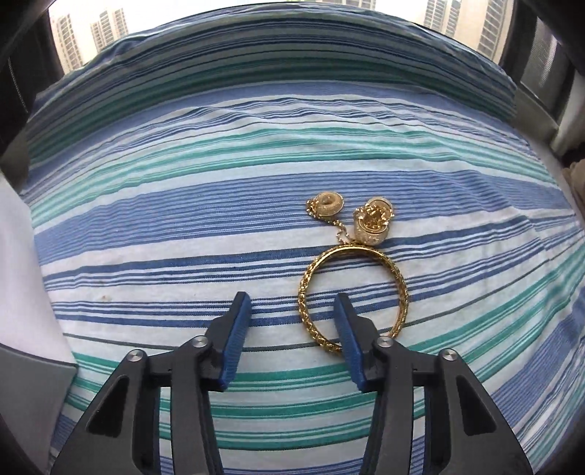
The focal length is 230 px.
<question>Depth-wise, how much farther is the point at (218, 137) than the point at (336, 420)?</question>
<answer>4.3 inches</answer>
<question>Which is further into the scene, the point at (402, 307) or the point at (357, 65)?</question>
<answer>the point at (357, 65)</answer>
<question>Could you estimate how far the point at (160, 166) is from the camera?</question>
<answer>7.2 inches</answer>
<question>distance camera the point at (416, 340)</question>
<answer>4.4 inches</answer>
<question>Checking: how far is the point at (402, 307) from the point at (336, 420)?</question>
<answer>3.0 inches</answer>
